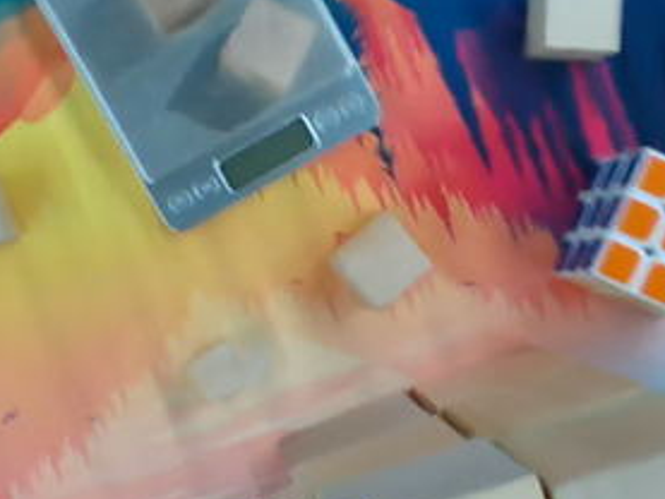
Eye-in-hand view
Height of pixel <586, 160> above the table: 0.0 cm.
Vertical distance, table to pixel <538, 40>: 1.8 cm.
